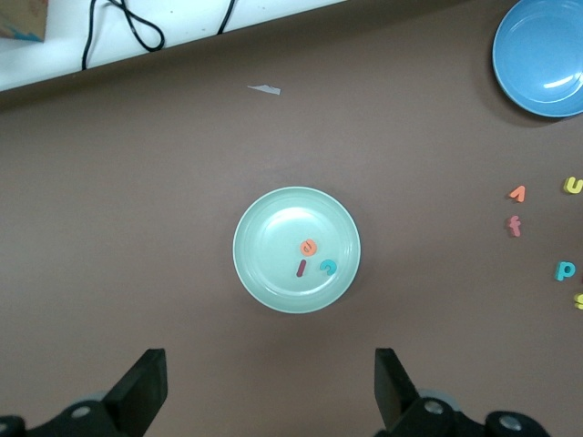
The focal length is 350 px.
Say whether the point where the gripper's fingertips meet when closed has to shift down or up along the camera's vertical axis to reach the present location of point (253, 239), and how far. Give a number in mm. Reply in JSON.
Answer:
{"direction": "up", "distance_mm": 35}

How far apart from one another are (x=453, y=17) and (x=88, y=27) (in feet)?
1.939

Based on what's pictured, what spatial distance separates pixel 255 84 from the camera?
571mm

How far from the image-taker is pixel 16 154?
57.9 cm

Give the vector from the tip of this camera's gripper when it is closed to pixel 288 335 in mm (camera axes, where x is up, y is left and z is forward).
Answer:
(-122, -1, 409)

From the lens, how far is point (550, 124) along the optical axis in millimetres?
563

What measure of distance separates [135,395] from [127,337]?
0.525m

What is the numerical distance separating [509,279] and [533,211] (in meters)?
0.115

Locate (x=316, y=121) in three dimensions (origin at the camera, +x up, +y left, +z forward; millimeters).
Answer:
(163, -36, 570)

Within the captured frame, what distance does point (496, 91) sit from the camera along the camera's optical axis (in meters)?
0.564

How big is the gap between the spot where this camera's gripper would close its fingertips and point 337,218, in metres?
0.405

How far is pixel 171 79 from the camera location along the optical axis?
574 millimetres

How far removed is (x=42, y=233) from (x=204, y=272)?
278mm

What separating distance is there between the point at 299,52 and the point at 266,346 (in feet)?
1.577

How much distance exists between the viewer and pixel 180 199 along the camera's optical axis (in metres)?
0.575

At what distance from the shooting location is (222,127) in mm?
573

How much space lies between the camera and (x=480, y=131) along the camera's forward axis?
1.855 feet

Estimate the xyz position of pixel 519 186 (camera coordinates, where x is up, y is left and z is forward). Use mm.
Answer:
(59, -364, 565)

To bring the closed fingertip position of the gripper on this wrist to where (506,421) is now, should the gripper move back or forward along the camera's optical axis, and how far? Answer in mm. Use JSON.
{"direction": "back", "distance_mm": 69}

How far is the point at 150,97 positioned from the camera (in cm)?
57.4

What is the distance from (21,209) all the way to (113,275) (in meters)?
0.189

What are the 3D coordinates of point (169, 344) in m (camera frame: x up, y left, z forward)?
(-0.201, 0.204, 0.577)
